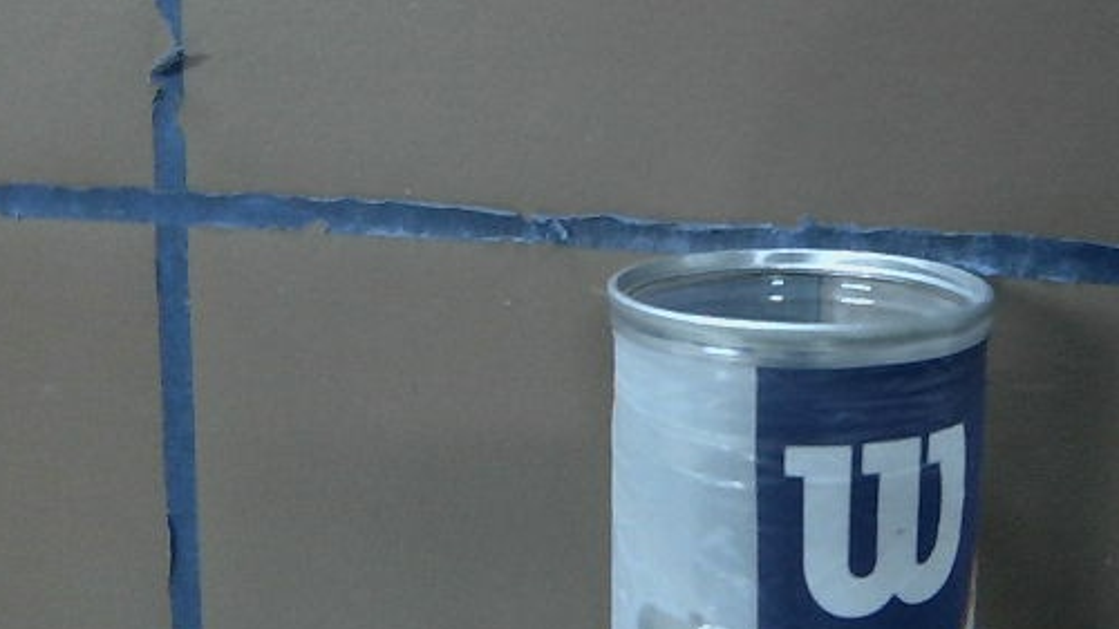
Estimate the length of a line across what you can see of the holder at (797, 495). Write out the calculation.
True size ~ 6.8 cm
Opposite edges: (612, 491), (979, 491)
Apparent size = 979 - 612 = 367 px
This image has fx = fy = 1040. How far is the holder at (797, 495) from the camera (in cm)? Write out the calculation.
Depth = focal length * true size / apparent size = 1040 * 6.8 / 367 = 19.3 cm
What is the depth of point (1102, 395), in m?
0.23
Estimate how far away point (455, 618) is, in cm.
27.7
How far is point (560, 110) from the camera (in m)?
0.26
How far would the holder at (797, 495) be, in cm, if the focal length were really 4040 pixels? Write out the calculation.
Depth = focal length * true size / apparent size = 4040 * 6.8 / 367 = 74.9 cm
